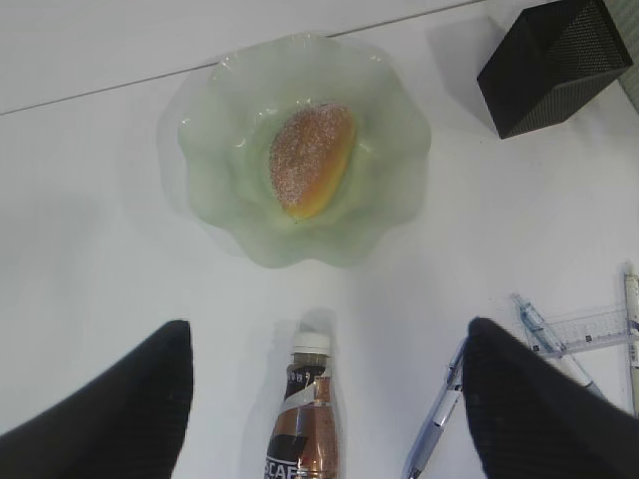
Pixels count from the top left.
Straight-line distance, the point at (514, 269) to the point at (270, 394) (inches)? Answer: 10 in
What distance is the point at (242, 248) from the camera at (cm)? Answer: 42 cm
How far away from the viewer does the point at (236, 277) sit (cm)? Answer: 46 cm
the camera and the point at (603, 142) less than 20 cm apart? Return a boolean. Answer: false
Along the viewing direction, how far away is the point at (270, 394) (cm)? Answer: 44 cm
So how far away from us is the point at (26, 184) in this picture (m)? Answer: 0.46 m
